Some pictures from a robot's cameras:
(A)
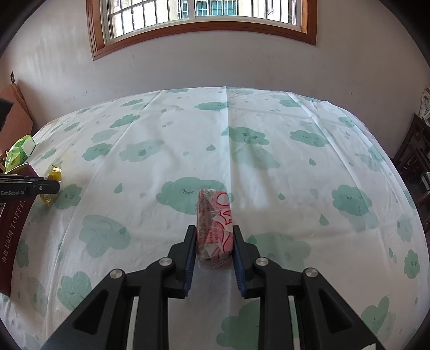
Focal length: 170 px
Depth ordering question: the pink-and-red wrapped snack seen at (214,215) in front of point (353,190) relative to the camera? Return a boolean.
true
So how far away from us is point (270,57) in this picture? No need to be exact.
~73 cm
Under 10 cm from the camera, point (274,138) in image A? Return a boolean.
false
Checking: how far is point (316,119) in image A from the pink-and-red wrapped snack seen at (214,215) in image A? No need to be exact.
~31 cm
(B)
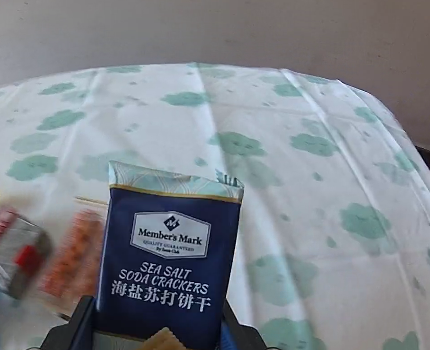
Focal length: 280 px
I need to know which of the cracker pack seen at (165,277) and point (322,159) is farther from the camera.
point (322,159)
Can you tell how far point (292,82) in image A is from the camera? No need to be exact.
~82 cm
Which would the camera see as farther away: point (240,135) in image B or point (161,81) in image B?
point (161,81) in image B
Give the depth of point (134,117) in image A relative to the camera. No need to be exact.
~28 cm
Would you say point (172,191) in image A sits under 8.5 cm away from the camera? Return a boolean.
false
